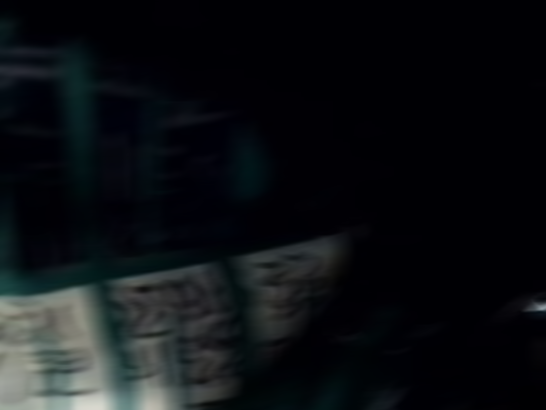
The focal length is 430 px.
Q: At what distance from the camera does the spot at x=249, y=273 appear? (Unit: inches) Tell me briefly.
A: Maybe 2.6 in.
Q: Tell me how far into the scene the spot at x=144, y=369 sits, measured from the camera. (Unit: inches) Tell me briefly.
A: 2.6 in.
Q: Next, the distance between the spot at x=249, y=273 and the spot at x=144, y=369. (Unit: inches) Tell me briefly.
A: Roughly 1.0 in.
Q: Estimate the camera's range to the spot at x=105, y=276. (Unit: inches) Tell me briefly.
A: The spot at x=105, y=276 sits about 2.7 in away.
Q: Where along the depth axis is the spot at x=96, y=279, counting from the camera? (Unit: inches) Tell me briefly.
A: 2.7 in, roughly.
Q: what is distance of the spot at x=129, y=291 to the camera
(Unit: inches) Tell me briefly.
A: I'd estimate 2.7 in.
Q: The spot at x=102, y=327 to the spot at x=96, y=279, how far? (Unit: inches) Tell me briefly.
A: About 0.3 in apart.
